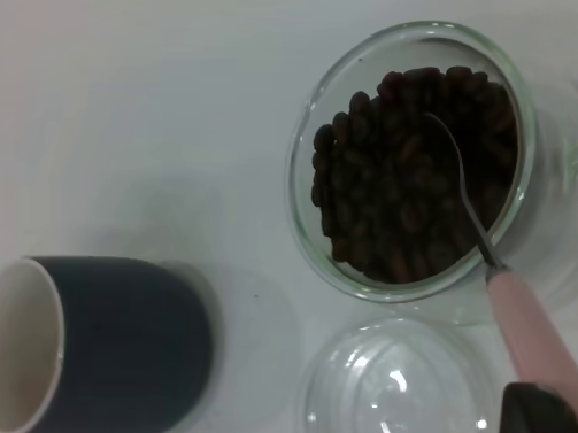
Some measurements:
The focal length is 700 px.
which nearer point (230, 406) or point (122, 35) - Point (230, 406).
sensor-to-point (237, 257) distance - 349 mm.
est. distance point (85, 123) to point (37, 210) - 69 mm.
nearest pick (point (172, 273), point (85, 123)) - Point (172, 273).
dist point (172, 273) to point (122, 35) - 167 mm.
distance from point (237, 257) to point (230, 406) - 72 mm.
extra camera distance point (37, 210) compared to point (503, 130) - 268 mm.
